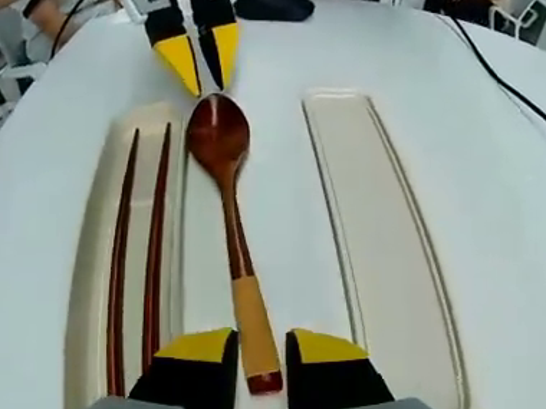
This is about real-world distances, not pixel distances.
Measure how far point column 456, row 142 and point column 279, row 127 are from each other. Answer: 14.1 centimeters
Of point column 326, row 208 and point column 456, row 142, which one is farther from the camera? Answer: point column 456, row 142
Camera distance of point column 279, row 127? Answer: 20.5 centimeters
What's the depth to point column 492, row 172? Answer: 18.9 centimeters
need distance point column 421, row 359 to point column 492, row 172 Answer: 15.5 centimeters
